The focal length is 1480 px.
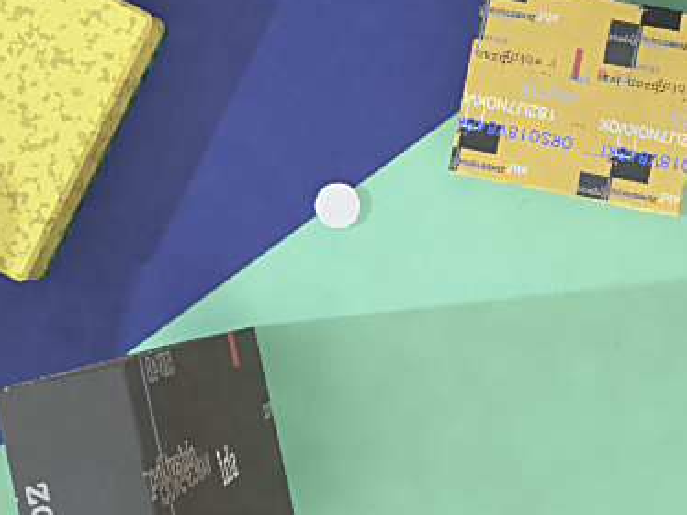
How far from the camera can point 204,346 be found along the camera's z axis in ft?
1.636

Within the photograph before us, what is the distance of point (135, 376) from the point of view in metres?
0.411

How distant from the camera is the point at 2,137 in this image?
573 millimetres

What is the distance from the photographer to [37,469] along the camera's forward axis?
1.332ft

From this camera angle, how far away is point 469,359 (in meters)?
0.578

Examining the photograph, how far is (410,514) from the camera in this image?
58.1 centimetres

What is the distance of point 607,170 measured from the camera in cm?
54.4
